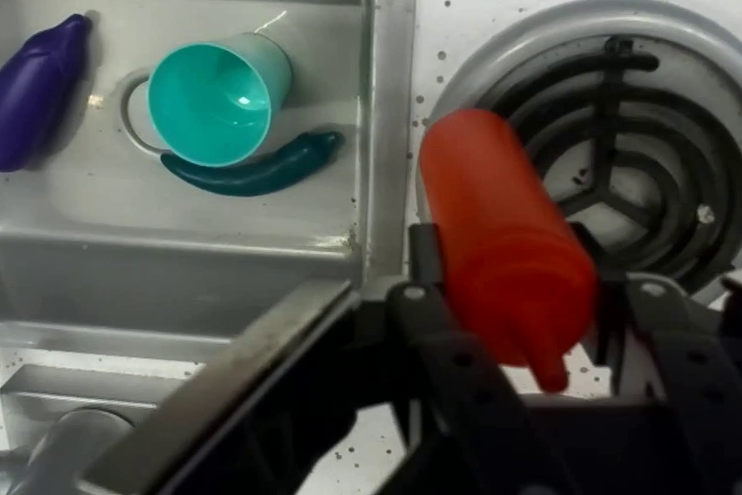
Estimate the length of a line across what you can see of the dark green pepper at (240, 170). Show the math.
True size ≈ 7.8 cm
Endpoints: (182, 179), (333, 156)
Apparent size = √((333 - 182)² + (179 - 156)²) = 153 px
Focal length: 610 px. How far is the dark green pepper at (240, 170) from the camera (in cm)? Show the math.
Depth = focal length × true size / apparent size = 610 × 7.8 / 153 = 31.1 cm
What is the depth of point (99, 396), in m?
0.273
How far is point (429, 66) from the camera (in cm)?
22.1
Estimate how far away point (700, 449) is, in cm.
7.7
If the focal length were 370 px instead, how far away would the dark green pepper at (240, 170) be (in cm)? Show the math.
Depth = focal length × true size / apparent size = 370 × 7.8 / 153 = 18.9 cm
